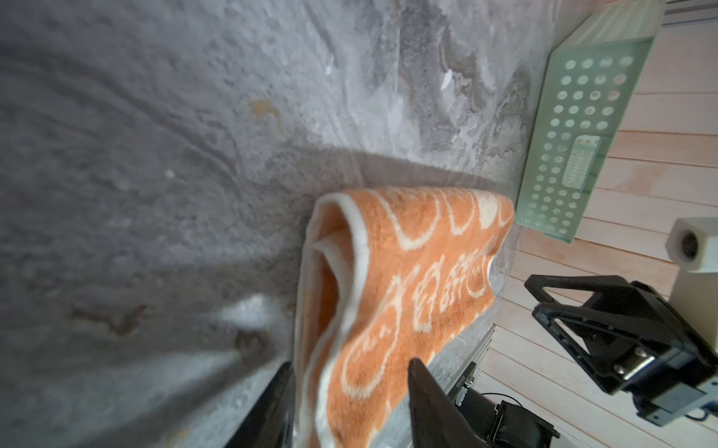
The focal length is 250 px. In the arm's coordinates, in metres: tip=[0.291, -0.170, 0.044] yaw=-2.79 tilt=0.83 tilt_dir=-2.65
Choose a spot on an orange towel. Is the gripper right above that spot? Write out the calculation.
Orange towel: at (402, 248)
Going straight down, the gripper lands at: (338, 366)
Gap right in the image ≈ 0.030 m
Gap up in the image ≈ 0.039 m
Image right, in the arm's axes = (cos(yaw), sin(yaw)) = (cos(-2.79), sin(-2.79)) = (-0.939, -0.344)
Image up, in the arm's axes = (-sin(yaw), cos(yaw)) = (0.344, -0.939)
Move = gap right · image right + gap up · image up = 0.030 · (-0.939, -0.344) + 0.039 · (0.344, -0.939) = (-0.015, -0.047) m
New position = tip + move = (0.291, -0.170) + (-0.015, -0.047) = (0.276, -0.217) m
Length of the move = √((-0.015)² + (-0.047)²) = 0.049 m
Lined up (within 0.02 m)? 0.049 ≥ 0.02, so no
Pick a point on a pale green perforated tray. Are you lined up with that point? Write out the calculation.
Pale green perforated tray: at (597, 62)
Going straight down, the gripper lands at: (338, 366)
Gap right in the image ≈ 0.353 m
Gap up in the image ≈ 0.142 m
Image right, in the arm's axes = (cos(yaw), sin(yaw)) = (cos(-2.79), sin(-2.79)) = (-0.939, -0.344)
Image up, in the arm's axes = (-sin(yaw), cos(yaw)) = (0.344, -0.939)
Move = gap right · image right + gap up · image up = 0.353 · (-0.939, -0.344) + 0.142 · (0.344, -0.939) = (-0.283, -0.255) m
New position = tip + move = (0.291, -0.170) + (-0.283, -0.255) = (0.008, -0.425) m
Length of the move = √((-0.283)² + (-0.255)²) = 0.381 m
Lined up (within 0.02 m)? 0.381 ≥ 0.02, so no
